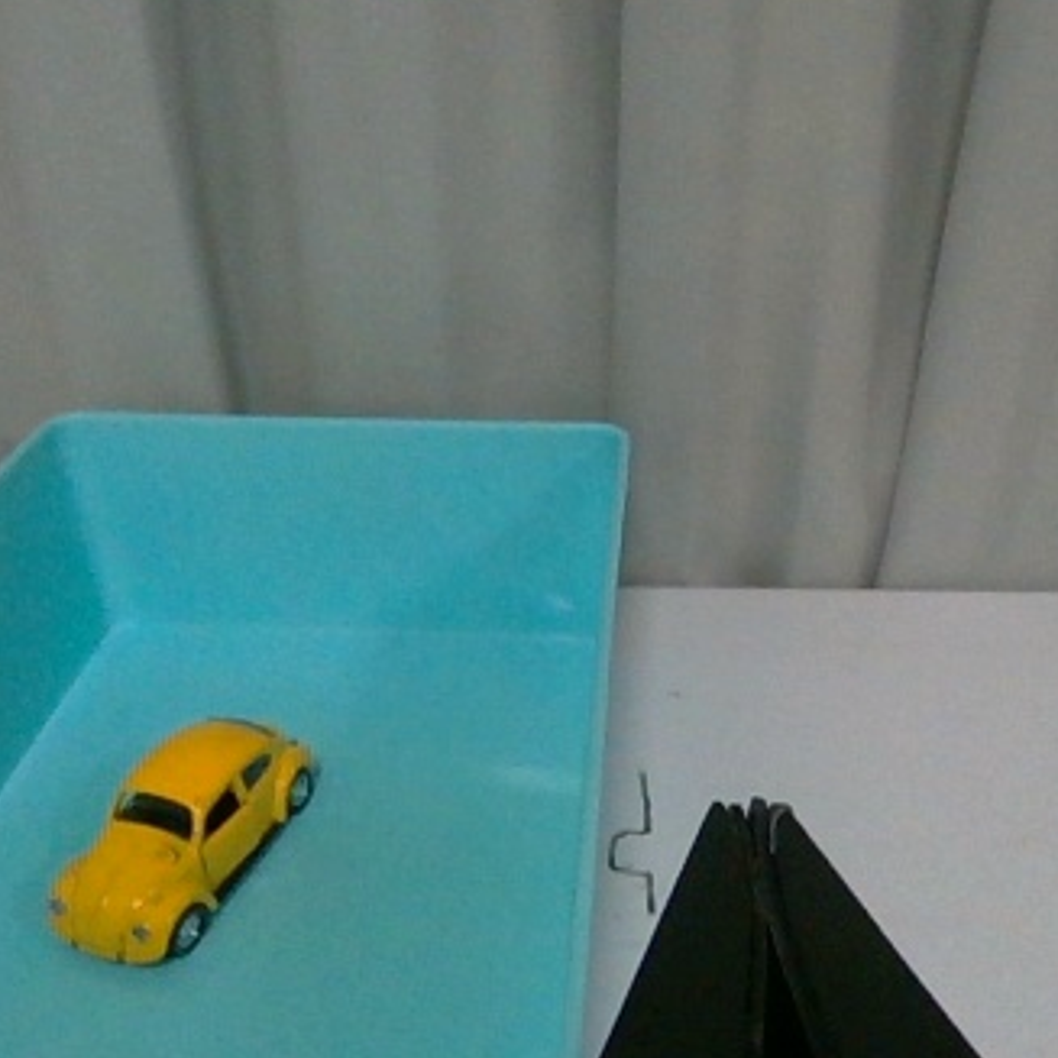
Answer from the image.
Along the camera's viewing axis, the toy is 0.423 m out.
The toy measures 0.047 m across.
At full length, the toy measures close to 0.091 m.
